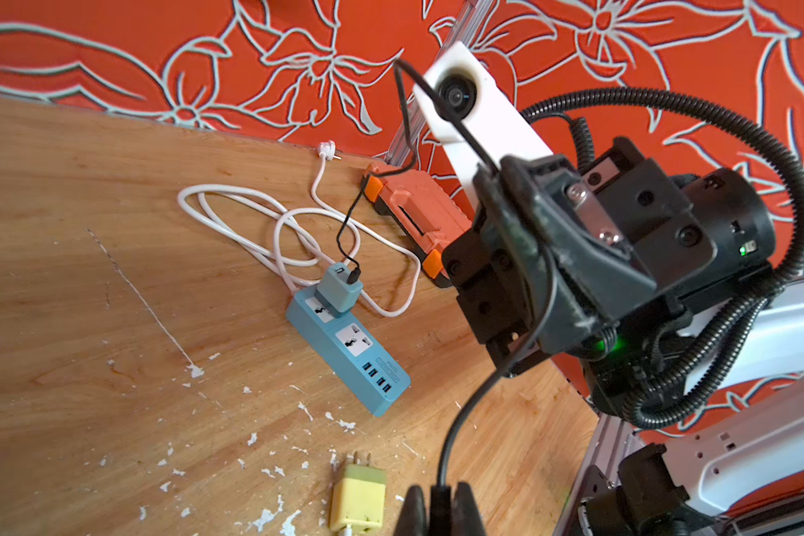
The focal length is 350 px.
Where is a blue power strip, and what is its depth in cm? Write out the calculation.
Position in the image: (339, 337)
Endpoints: (298, 291), (395, 400)
Size in pixels = √((395 − 298)² + (400 − 291)²) = 146 px
Actual size ≈ 15.7 cm
Distance = focal length × actual size / size in pixels = 350 × 15.7 / 146 = 37.6 cm
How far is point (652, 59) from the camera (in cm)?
58.5
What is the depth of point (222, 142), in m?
0.538
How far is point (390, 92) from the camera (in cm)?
77.3
